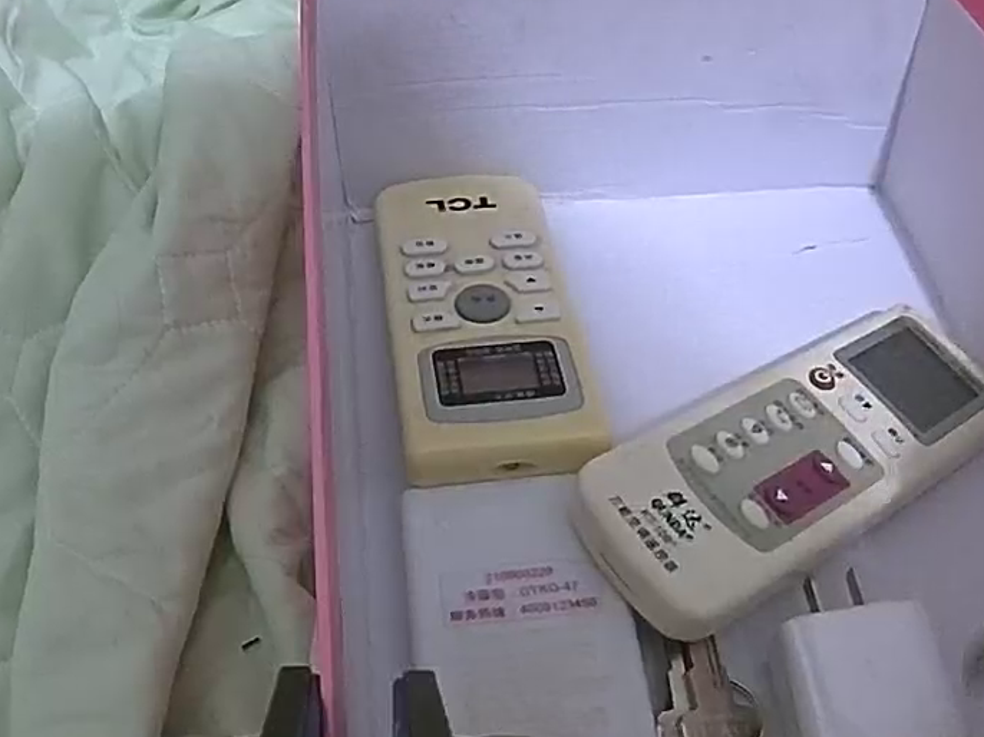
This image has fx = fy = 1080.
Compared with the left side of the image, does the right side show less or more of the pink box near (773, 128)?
more
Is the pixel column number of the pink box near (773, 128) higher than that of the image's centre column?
yes
